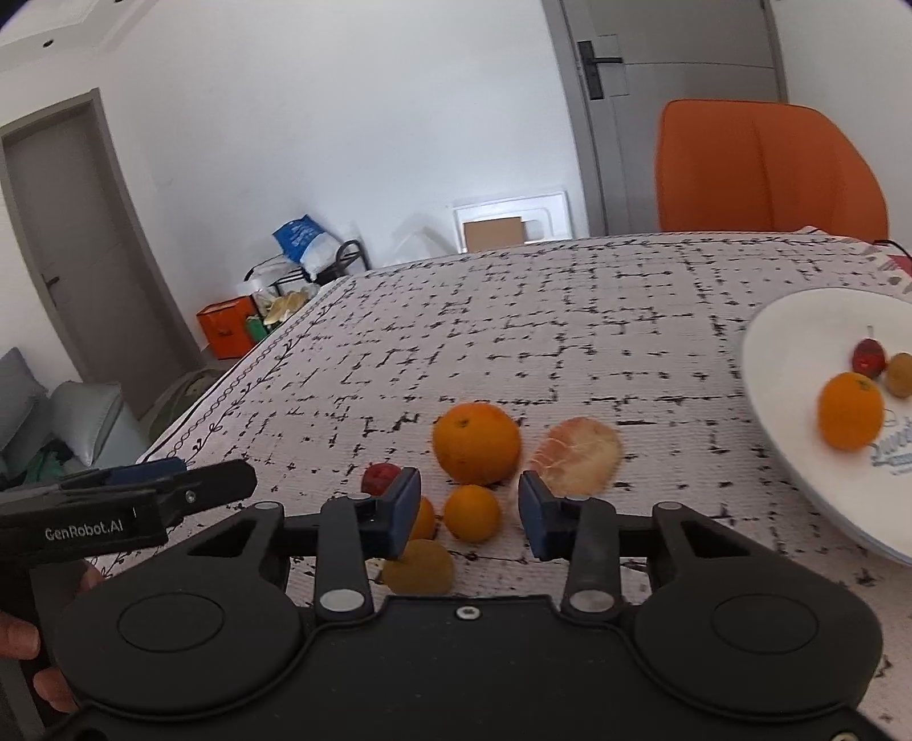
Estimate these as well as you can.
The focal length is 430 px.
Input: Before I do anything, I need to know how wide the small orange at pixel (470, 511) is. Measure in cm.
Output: 2.4 cm
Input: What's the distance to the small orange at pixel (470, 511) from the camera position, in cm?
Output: 16.9 cm
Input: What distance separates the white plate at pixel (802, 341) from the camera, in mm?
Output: 189 mm
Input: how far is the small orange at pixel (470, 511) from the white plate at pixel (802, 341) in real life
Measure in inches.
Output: 8.1 in
